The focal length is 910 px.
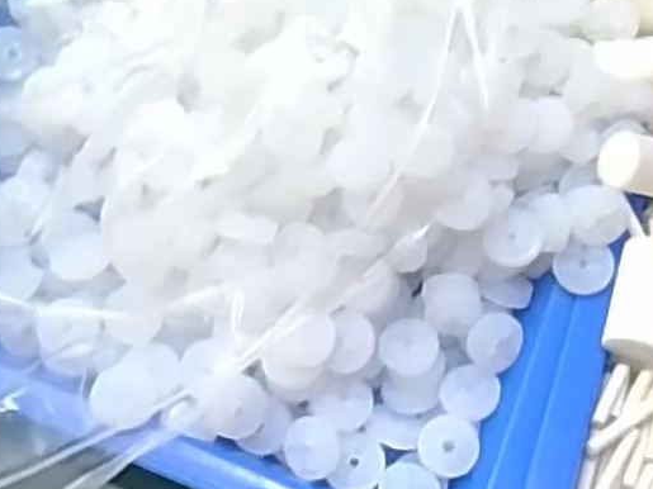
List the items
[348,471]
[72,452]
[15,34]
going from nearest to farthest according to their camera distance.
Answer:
[72,452] → [348,471] → [15,34]

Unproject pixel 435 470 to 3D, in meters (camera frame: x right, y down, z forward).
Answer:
(0.037, 0.077, 0.309)

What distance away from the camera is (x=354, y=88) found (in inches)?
12.53

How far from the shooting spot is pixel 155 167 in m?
0.33

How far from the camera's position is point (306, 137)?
1.031 ft

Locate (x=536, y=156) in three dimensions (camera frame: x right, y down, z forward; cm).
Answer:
(7.5, -3.1, 32.0)

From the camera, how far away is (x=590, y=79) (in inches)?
12.89

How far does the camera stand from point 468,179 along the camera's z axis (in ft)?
1.01

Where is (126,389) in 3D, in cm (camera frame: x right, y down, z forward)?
(-6.6, 4.8, 30.6)

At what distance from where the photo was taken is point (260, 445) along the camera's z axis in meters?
0.32

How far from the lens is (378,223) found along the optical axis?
0.31 metres

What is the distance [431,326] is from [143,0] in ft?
0.53

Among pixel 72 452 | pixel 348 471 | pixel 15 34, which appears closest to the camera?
pixel 72 452

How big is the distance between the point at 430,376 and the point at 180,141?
124 millimetres

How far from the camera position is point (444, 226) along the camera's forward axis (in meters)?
0.32

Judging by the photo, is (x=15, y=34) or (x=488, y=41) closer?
(x=488, y=41)

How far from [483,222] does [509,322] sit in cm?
3.7

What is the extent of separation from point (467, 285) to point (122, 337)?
0.406ft

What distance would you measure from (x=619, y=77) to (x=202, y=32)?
0.508 feet

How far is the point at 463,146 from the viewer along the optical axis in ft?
1.00

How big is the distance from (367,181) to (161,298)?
0.08m

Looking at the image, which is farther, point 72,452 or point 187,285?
point 187,285

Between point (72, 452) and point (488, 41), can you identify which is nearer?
point (72, 452)
